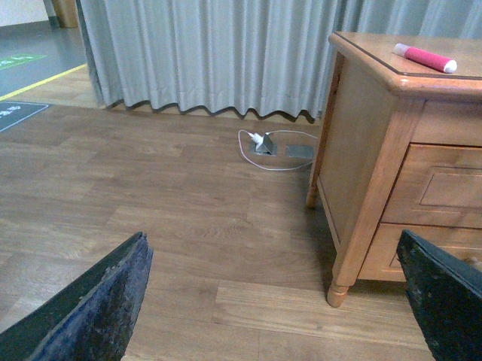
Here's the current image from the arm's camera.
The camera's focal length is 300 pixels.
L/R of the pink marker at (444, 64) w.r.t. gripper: right
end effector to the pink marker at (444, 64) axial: 32.2 centimeters
